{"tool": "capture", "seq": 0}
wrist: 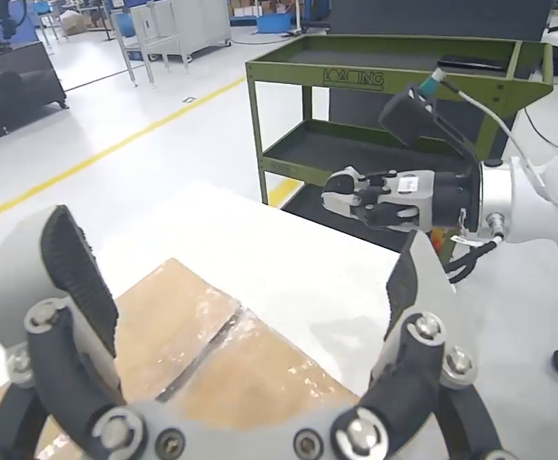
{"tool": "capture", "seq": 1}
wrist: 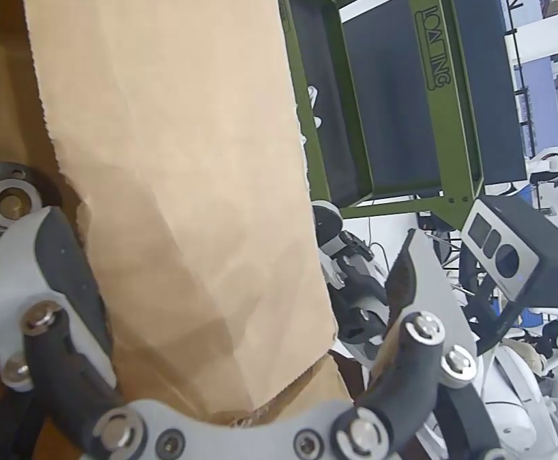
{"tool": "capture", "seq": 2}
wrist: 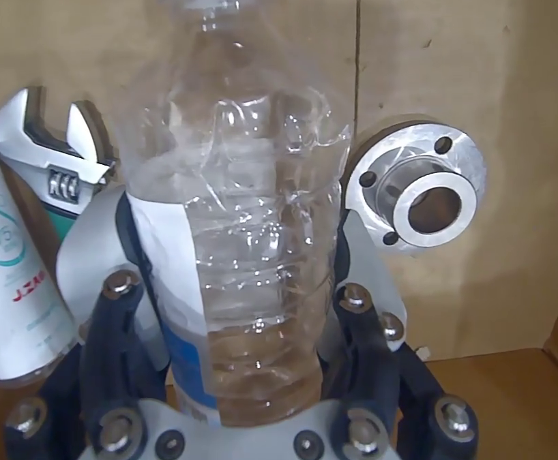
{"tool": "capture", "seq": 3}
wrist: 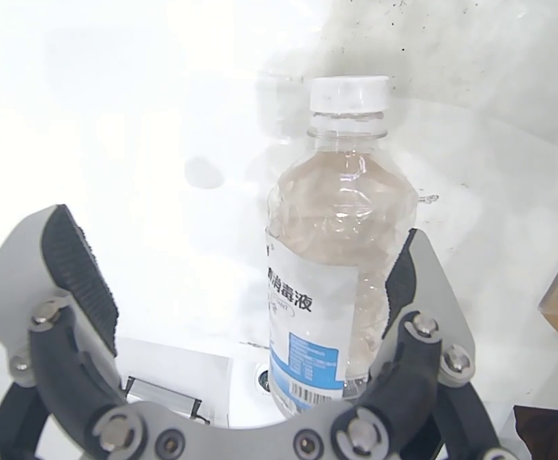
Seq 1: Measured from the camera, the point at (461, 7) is 1.1 metres away.
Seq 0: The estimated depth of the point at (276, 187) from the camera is 1.8 metres.
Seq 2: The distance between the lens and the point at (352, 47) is 0.1 metres.
